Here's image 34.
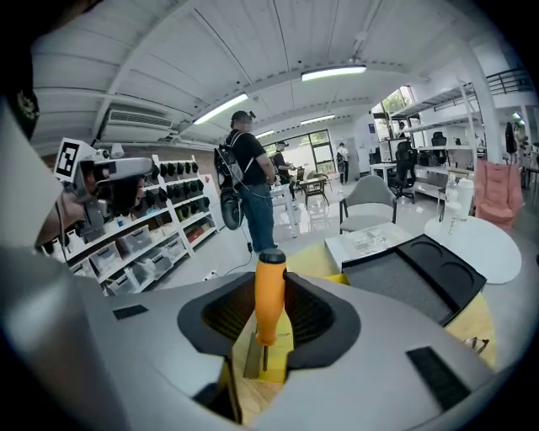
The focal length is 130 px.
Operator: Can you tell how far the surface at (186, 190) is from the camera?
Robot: 237 centimeters
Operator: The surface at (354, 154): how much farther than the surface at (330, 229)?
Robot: 256 centimeters
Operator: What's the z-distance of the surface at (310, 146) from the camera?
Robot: 471 centimeters
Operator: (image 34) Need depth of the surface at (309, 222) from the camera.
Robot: 243 centimeters
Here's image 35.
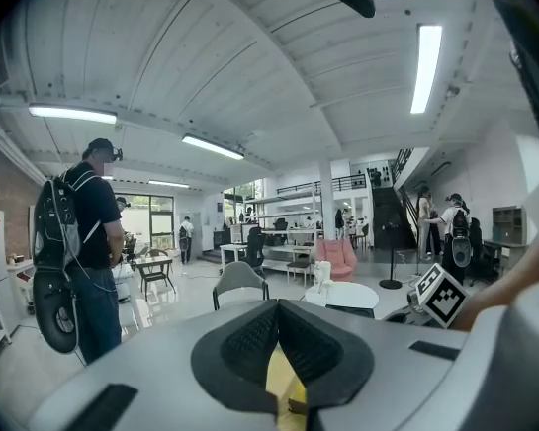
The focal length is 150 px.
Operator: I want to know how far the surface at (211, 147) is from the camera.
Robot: 233 centimeters
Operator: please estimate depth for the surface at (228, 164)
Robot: 395 centimeters
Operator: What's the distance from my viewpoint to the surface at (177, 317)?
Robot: 162 centimeters
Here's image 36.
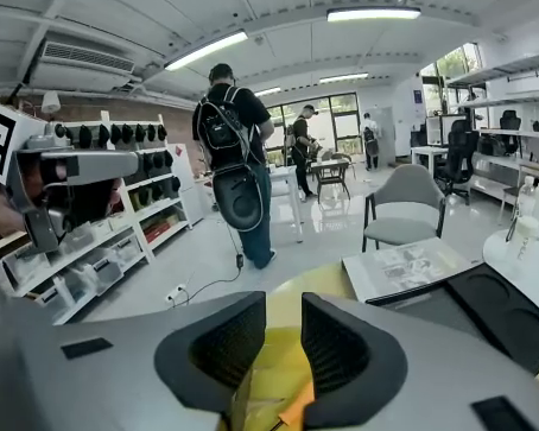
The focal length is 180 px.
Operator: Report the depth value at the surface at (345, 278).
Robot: 38 centimeters
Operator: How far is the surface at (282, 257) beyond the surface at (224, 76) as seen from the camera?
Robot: 76 centimeters
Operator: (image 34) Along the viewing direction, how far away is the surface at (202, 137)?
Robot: 368 centimeters
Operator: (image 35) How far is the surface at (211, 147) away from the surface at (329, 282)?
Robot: 254 centimeters
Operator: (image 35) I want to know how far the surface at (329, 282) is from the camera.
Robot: 79 centimeters
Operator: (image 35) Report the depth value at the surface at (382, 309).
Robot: 147 centimeters
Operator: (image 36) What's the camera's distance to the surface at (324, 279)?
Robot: 40 centimeters
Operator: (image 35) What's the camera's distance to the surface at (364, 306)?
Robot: 72 centimeters
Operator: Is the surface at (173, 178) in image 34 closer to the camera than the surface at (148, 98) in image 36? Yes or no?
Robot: yes
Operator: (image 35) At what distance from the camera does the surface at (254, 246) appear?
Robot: 303 centimeters
